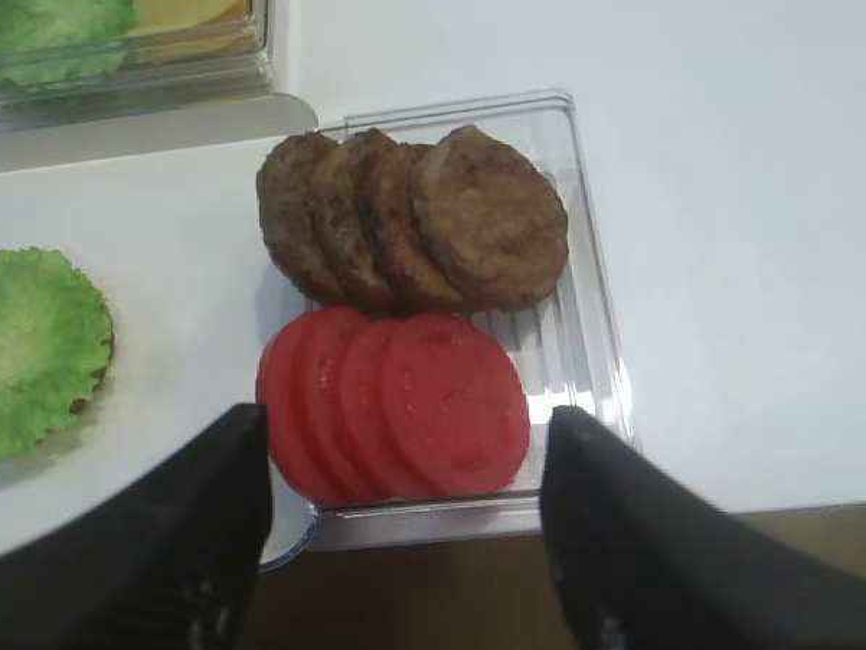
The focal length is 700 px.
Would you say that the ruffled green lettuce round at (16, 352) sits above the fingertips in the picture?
yes

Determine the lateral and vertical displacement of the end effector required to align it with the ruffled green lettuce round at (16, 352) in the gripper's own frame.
19.4 centimeters left, 8.1 centimeters down

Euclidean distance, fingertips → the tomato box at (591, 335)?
23.9 centimeters

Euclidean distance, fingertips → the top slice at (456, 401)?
18.5 centimeters

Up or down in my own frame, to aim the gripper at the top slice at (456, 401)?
down

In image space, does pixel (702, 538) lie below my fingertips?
yes

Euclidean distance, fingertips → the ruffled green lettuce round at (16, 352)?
30.3 centimeters

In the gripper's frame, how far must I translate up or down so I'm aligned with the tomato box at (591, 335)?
6.9 centimeters down

